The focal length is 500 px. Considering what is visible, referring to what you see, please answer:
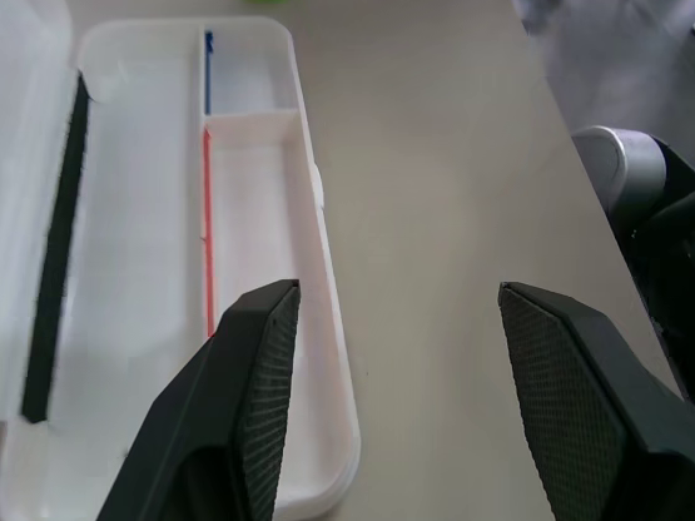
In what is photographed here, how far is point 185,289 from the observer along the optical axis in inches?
5.71

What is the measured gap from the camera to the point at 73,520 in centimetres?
11.0

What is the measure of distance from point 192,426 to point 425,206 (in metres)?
0.124

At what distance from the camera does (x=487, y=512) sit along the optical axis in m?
0.116

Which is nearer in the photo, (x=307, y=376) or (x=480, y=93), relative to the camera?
(x=307, y=376)

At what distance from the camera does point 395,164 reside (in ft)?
0.585

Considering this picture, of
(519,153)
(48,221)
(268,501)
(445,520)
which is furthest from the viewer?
(519,153)

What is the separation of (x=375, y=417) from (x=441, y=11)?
192mm

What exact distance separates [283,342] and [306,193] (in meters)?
0.090

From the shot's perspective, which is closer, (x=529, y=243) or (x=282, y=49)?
(x=529, y=243)

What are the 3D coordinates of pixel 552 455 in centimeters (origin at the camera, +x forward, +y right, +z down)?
(7.4, 3.2, 3.0)

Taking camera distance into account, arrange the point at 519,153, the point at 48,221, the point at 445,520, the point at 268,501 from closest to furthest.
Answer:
the point at 268,501
the point at 445,520
the point at 48,221
the point at 519,153

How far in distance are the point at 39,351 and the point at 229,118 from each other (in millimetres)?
89

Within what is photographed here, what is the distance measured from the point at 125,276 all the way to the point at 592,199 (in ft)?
0.522

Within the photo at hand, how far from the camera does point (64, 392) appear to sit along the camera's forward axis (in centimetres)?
12.8

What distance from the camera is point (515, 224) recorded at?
16.6cm

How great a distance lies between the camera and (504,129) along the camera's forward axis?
191mm

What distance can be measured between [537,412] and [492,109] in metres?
0.149

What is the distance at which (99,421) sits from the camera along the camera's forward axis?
0.124 m

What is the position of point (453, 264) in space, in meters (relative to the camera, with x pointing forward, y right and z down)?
(0.156, 0.034, 0.002)

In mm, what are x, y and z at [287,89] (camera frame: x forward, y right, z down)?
(194, -24, -67)

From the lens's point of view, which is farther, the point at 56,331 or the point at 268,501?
the point at 56,331

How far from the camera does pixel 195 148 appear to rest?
17.6 centimetres
